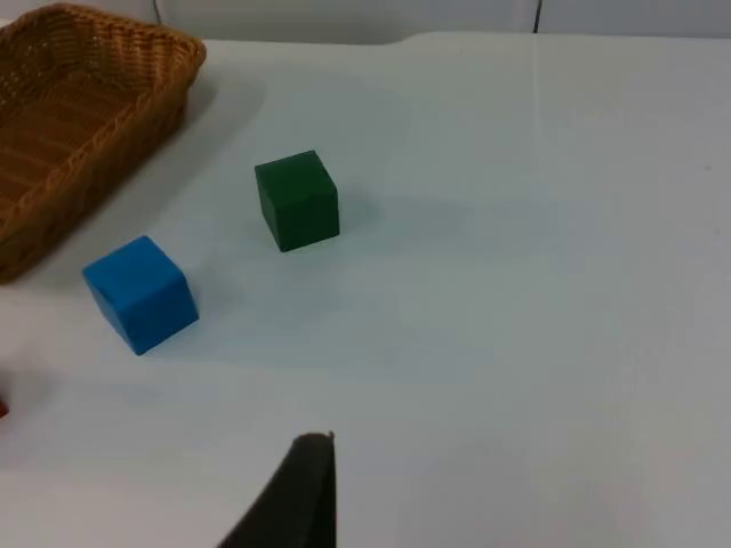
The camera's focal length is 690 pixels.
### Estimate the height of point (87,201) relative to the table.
roughly 0.017m

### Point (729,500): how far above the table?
roughly 0.000m

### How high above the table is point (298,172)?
roughly 0.049m

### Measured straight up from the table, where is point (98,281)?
roughly 0.049m

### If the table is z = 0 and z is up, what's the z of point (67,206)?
roughly 0.030m

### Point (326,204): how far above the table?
roughly 0.037m

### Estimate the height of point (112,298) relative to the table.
roughly 0.048m

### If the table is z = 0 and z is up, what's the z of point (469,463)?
roughly 0.000m

